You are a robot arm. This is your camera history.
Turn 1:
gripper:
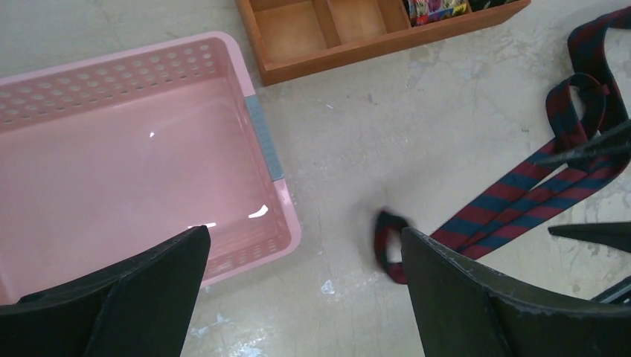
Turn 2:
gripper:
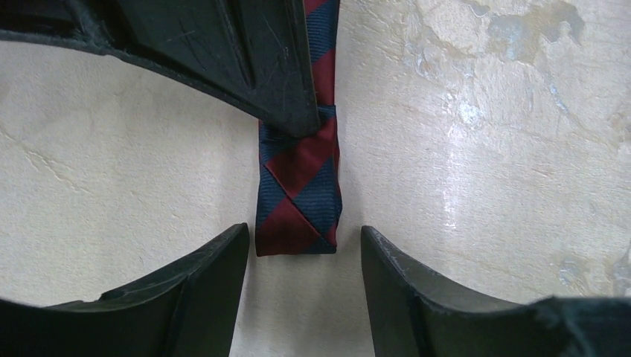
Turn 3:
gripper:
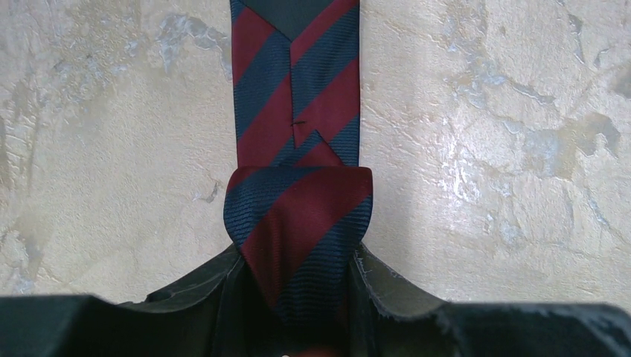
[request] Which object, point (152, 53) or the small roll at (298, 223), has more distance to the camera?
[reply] point (152, 53)
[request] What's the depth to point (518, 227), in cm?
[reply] 15.8
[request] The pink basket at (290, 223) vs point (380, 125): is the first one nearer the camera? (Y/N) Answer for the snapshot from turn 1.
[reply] Y
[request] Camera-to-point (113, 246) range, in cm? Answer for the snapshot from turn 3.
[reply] 16.8
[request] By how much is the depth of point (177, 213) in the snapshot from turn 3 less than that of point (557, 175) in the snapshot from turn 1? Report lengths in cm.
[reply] 27.3
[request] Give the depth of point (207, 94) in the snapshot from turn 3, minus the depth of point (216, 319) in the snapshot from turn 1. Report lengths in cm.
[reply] -17.8
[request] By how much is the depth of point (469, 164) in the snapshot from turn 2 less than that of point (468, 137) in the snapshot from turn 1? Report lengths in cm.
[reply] 26.8
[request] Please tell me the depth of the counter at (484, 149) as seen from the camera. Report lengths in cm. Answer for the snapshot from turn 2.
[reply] 15.6
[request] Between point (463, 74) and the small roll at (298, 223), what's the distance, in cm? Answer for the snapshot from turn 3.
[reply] 12.1
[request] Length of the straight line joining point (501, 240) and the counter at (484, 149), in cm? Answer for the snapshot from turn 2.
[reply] 4.4
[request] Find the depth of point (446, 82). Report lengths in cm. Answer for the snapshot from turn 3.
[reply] 16.5
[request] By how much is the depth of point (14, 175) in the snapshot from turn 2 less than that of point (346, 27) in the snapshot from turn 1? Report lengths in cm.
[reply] 23.0
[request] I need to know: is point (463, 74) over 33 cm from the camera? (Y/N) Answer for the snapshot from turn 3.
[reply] N
